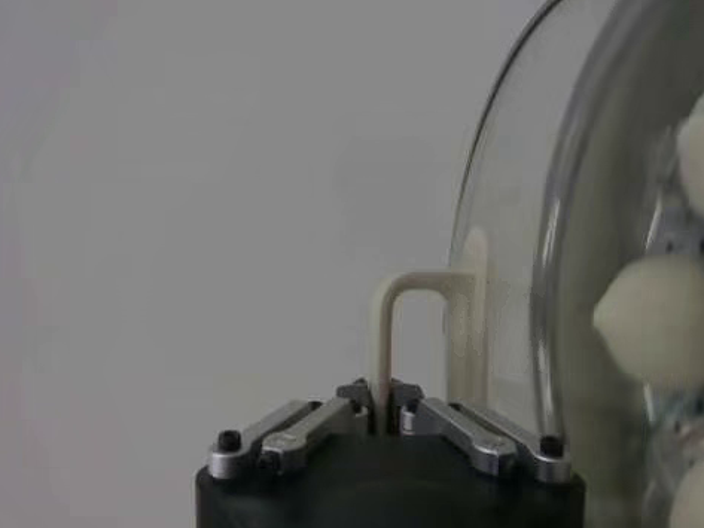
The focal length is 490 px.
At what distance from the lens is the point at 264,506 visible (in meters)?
0.131

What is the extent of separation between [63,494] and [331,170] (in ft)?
1.399

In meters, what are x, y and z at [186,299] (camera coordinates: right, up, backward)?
(-0.170, -0.037, -0.505)

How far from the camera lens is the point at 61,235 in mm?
502

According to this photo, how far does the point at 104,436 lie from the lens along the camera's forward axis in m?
0.497

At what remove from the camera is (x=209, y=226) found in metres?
0.506

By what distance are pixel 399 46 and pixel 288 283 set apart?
0.270 metres

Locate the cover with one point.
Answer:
[512, 259]

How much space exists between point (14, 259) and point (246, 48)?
0.324m

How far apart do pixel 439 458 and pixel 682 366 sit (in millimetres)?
144

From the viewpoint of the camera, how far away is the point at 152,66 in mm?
508

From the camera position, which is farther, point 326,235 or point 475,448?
point 326,235

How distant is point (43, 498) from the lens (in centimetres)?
49.3

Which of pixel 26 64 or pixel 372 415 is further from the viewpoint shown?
pixel 26 64

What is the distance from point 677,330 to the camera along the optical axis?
22.2 centimetres

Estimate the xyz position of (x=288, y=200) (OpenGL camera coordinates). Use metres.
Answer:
(-0.065, 0.065, -0.503)

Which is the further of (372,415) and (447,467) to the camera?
(372,415)

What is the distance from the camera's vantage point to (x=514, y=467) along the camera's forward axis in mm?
152
